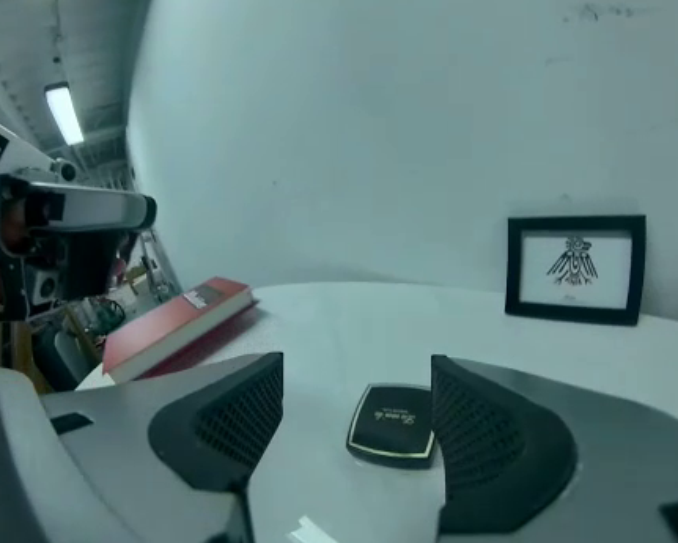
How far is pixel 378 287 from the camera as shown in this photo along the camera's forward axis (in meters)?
0.40

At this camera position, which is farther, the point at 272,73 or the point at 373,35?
the point at 272,73

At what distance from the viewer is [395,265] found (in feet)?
1.25

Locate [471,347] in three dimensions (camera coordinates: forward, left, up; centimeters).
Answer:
(23.3, -14.0, -8.4)

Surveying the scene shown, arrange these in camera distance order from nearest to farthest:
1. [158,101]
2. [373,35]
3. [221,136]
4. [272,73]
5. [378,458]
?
[378,458] < [373,35] < [272,73] < [221,136] < [158,101]

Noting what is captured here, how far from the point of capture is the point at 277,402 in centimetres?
9.1

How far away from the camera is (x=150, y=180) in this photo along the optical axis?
57.69 inches

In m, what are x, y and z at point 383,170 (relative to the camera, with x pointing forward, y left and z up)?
(0.315, -0.063, 0.143)

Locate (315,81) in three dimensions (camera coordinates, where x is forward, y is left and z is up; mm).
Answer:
(305, 40, 298)

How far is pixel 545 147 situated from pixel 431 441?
0.944 ft

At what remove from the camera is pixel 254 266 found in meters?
0.76

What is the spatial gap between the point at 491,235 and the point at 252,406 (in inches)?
11.78

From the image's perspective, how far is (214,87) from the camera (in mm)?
481

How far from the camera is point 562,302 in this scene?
7.93 inches

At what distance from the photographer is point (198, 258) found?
3.989ft

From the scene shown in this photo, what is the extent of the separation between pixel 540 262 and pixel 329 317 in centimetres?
28.9

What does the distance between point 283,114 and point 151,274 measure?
3.86 metres

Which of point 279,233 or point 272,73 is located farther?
point 279,233

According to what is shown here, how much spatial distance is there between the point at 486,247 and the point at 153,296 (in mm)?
4205

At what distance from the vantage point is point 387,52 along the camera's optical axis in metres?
0.22

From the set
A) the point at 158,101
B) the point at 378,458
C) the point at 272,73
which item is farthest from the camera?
the point at 158,101

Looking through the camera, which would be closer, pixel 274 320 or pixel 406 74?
pixel 406 74

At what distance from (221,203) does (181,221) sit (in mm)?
668
